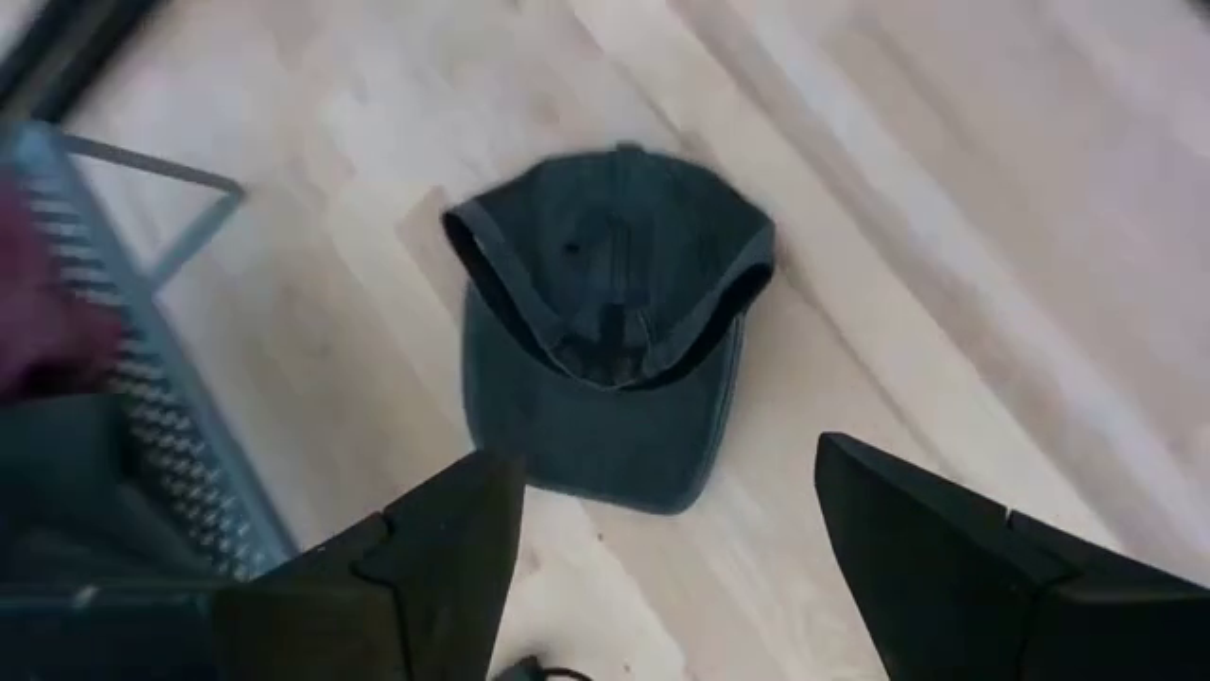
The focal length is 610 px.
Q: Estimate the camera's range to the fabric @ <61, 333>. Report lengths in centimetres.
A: 29.1
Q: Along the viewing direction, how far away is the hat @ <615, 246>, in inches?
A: 14.4
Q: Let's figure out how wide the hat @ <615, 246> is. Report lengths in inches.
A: 6.3
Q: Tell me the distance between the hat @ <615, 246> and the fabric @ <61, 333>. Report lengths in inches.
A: 11.1
